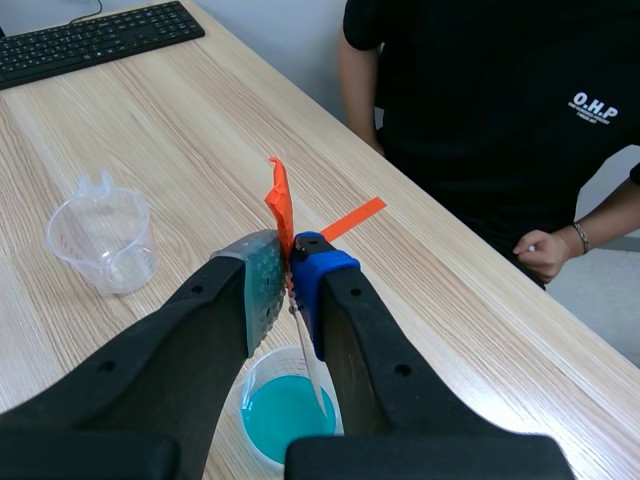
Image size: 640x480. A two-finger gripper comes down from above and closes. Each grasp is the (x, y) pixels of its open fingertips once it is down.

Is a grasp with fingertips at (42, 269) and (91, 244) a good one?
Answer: Yes

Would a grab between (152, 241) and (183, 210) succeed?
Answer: No

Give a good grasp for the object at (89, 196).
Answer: [[130, 239], [171, 242]]

